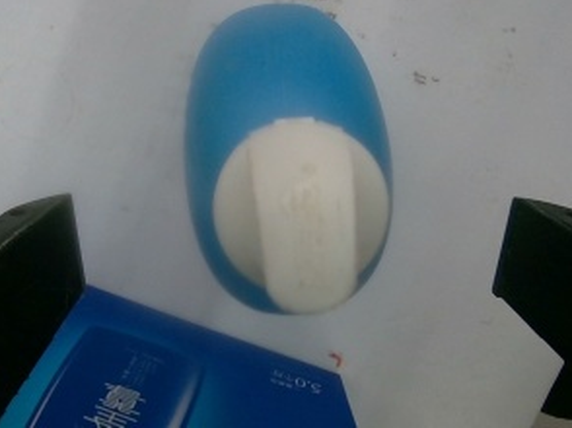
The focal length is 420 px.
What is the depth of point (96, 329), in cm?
22.9
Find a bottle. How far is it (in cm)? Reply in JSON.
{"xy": [271, 88], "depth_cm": 9.3}
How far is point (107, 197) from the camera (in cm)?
26.9
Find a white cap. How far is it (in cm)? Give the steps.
Location: (304, 216)
Opposite edges: (236, 146), (363, 267)
Apparent span = √((363 - 236)² + (267 - 146)²) = 175 px
True span ≈ 3.2 cm
Depth = focal length × true span / apparent span = 420 × 3.2 / 175 = 7.7 cm
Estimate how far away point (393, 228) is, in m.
0.267
